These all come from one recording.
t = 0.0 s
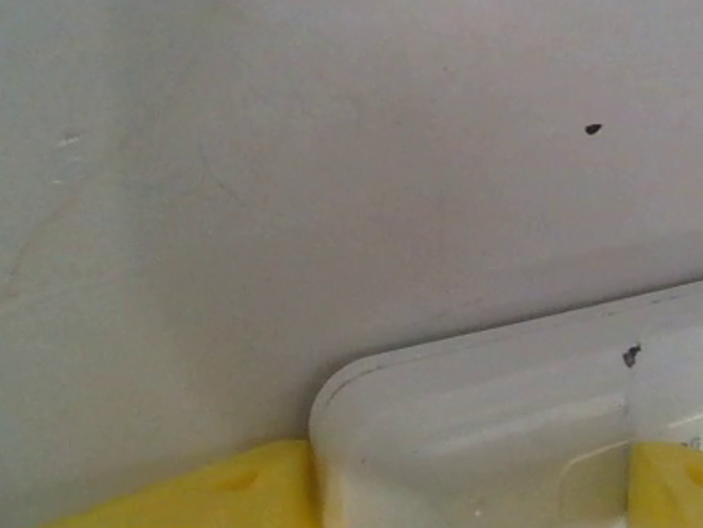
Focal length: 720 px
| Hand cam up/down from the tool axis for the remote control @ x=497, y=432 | up |
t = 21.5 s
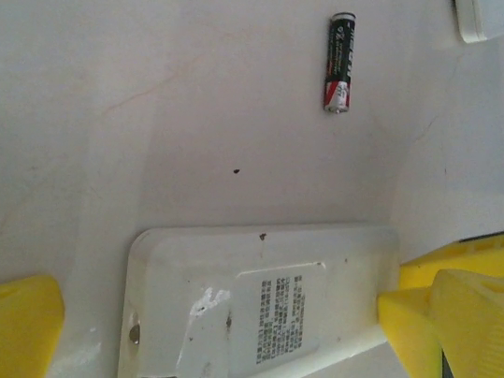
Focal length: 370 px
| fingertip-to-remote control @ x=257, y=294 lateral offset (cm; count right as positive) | 0.4 |
